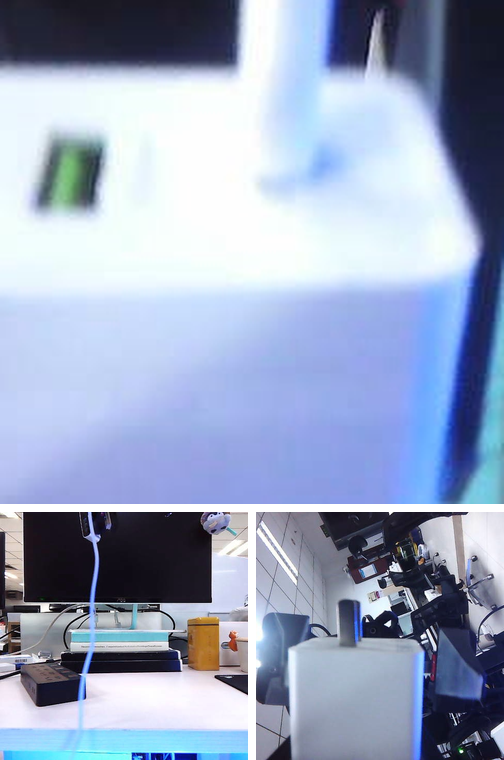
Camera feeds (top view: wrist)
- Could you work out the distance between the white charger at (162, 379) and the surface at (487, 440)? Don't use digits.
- Forty-two centimetres
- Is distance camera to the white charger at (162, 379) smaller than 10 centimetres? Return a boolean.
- True
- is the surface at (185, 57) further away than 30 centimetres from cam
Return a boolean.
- False
